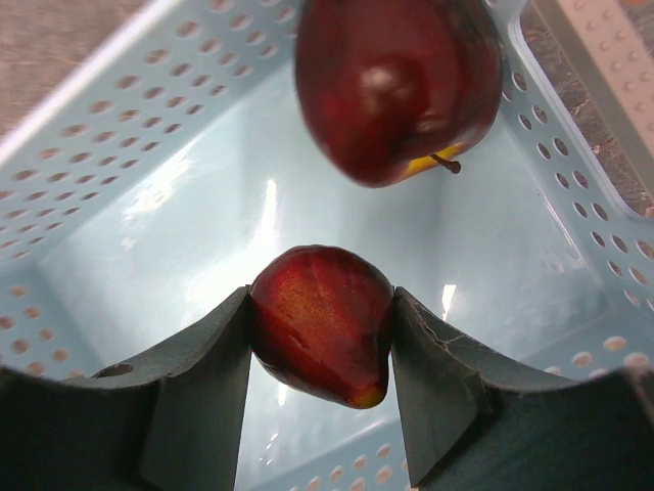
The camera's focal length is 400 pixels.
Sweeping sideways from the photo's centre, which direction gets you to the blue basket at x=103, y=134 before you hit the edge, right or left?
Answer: Left.
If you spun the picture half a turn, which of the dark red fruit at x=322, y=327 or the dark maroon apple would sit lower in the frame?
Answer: The dark maroon apple.
